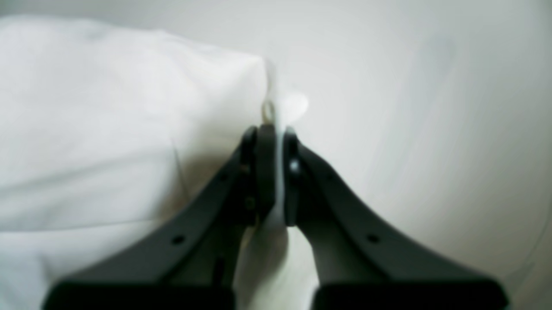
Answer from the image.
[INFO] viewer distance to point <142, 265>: 5.1 cm
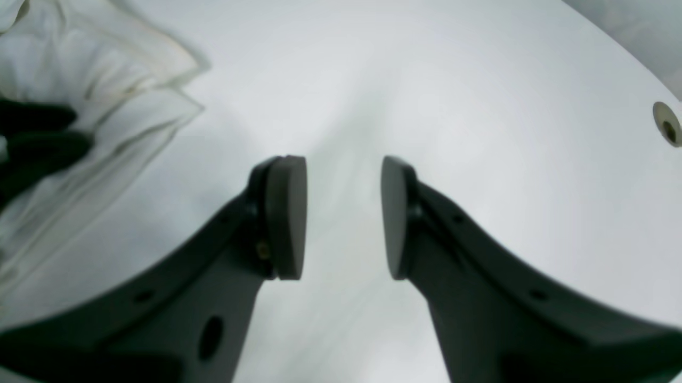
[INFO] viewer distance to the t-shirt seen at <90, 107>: 22.9 cm
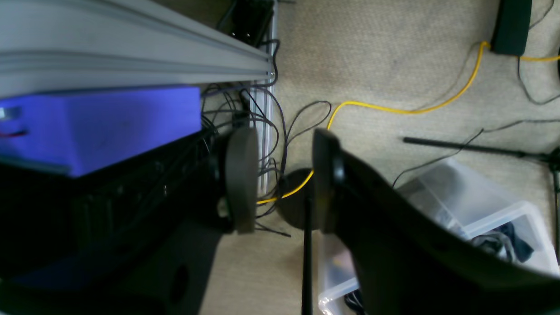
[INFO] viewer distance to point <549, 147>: 70.7 cm
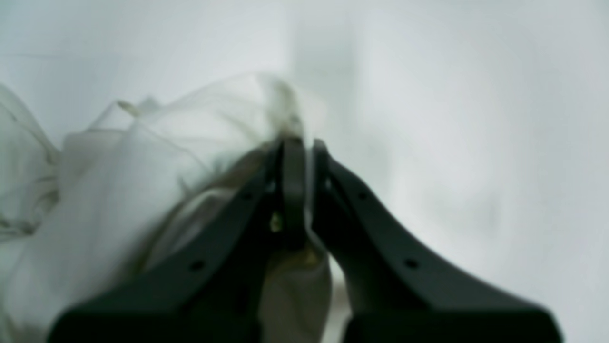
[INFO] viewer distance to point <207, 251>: 6.3 cm
